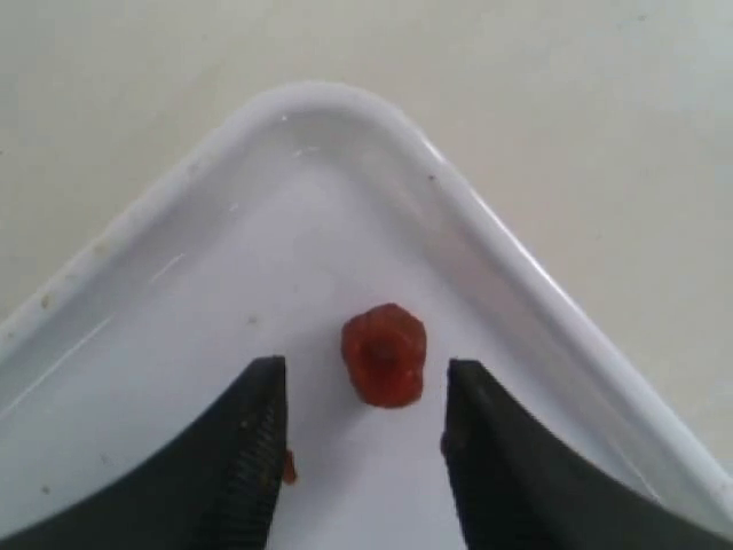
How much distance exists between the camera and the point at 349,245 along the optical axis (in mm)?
150

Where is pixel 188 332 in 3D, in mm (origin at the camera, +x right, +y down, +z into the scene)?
(-47, 22, 150)

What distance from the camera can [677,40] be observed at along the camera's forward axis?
14.8cm

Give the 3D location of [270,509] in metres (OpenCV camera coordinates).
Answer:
(-0.018, 0.049, 0.106)

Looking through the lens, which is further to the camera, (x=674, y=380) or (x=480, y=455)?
(x=674, y=380)

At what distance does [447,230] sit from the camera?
0.148 metres

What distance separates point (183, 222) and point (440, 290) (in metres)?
0.070

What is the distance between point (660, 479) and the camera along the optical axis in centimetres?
15.1

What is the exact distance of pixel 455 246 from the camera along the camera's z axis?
0.149 meters

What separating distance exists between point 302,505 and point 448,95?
11.5cm

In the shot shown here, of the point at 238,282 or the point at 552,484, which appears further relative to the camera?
the point at 238,282

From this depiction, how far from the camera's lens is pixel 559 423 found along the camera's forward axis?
0.151m

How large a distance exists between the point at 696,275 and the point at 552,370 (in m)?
0.045

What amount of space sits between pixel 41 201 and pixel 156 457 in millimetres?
101

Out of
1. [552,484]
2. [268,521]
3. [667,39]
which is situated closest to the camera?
[552,484]

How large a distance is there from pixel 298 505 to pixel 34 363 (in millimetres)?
79

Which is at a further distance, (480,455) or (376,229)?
(376,229)

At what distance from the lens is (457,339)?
0.150 m

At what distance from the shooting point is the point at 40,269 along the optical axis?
5.92 inches

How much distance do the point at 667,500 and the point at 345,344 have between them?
0.317ft

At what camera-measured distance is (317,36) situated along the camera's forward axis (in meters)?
0.149

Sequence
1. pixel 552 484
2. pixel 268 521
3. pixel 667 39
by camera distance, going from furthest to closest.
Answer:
pixel 667 39, pixel 268 521, pixel 552 484

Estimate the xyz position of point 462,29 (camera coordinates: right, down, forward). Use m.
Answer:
(0.026, -0.058, 0.149)
